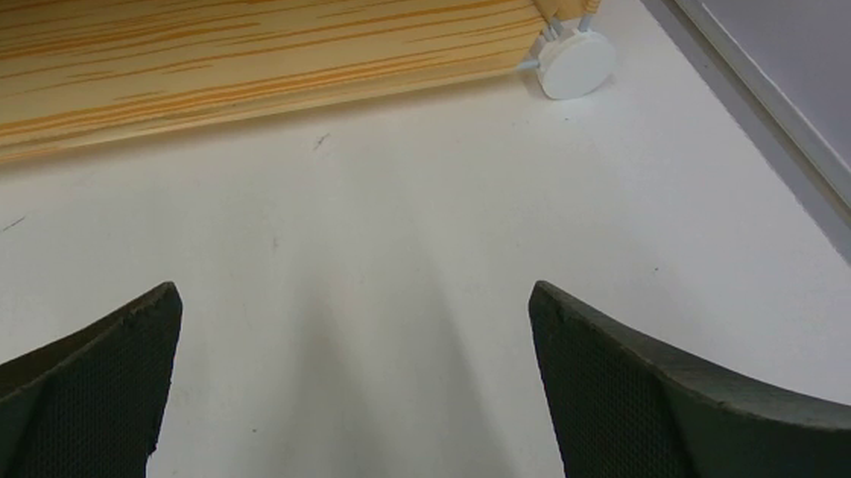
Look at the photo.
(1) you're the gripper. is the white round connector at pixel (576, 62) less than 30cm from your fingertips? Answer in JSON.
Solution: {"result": true}
